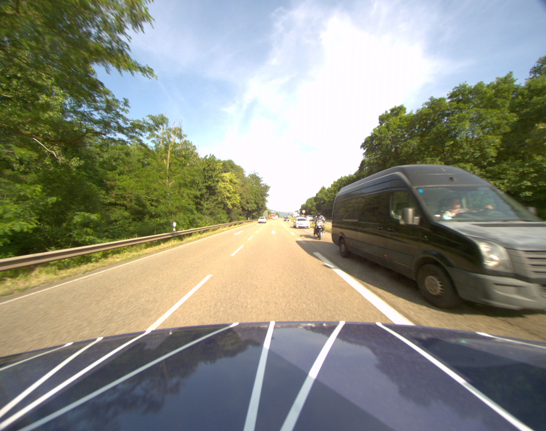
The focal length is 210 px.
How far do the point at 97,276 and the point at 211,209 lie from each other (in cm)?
2190

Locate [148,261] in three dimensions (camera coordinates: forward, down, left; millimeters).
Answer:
(8624, 1920, 5226)

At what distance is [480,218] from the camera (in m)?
4.08

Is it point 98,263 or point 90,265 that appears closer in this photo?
point 90,265

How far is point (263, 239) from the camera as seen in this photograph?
50.7 ft

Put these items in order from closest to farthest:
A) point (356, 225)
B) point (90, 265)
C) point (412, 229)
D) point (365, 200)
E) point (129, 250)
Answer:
1. point (412, 229)
2. point (365, 200)
3. point (356, 225)
4. point (90, 265)
5. point (129, 250)

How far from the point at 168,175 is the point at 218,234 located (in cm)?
729

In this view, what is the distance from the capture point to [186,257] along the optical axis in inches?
359

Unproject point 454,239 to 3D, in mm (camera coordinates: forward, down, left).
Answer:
(3071, 365, -2694)

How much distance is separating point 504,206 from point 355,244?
337 centimetres

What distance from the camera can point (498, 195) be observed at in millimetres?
3978

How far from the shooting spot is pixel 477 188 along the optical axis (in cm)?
399

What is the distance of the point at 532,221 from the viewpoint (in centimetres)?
345

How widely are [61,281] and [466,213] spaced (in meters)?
10.6

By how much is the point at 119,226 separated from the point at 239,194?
81.0ft

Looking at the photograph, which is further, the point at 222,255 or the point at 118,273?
the point at 222,255

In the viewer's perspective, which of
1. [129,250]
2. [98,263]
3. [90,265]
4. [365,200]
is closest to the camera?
[365,200]

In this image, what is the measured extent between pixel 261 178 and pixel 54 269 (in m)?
73.2

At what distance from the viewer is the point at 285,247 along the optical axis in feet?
36.5

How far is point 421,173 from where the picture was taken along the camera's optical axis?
4.47 m

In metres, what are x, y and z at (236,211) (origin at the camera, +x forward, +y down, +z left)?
(46.22, -0.96, 8.17)

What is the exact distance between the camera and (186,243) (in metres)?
14.2

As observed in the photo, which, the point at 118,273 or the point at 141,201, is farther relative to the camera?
the point at 141,201
